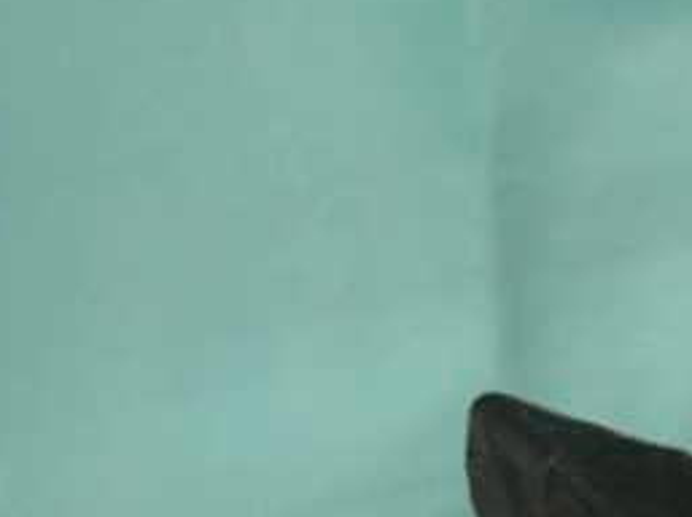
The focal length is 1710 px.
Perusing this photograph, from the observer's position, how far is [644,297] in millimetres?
454

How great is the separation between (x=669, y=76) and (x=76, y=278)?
0.152 metres

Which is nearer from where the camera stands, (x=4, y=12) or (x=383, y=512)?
(x=4, y=12)

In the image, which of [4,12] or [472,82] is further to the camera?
[472,82]

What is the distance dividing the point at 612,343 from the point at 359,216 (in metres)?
0.080

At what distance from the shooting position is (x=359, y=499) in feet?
1.510

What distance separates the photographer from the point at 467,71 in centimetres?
41.8

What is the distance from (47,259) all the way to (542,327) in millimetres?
130

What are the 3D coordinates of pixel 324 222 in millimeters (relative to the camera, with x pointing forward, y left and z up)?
(425, 5, 9)

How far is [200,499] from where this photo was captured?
45.0cm

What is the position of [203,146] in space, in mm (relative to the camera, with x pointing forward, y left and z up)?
(410, 34, 27)

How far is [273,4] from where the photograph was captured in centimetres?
40.1

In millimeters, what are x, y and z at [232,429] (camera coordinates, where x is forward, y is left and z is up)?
(443, 29, -44)

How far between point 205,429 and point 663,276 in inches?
4.89

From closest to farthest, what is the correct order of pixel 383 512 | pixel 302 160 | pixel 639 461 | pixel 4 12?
pixel 639 461, pixel 4 12, pixel 302 160, pixel 383 512

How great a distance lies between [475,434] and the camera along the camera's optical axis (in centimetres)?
16.3

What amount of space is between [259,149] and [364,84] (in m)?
0.029

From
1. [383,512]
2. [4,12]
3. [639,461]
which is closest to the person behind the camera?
[639,461]

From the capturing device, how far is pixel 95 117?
40.2 centimetres

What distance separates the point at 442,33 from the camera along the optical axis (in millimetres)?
413

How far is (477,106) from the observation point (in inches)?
16.63

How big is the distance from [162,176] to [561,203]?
0.101m

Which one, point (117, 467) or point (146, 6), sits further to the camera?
point (117, 467)
